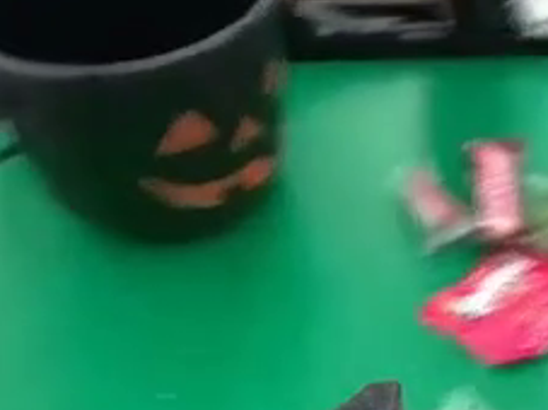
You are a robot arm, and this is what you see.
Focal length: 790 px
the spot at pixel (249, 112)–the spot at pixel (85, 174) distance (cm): 8.9
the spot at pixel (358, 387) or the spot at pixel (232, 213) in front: spot at pixel (358, 387)
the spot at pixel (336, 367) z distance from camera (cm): 41.0
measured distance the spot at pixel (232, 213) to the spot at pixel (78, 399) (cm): 13.4
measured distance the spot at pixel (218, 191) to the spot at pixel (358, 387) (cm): 13.5
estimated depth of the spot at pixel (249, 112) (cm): 43.5
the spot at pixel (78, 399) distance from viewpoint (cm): 41.7
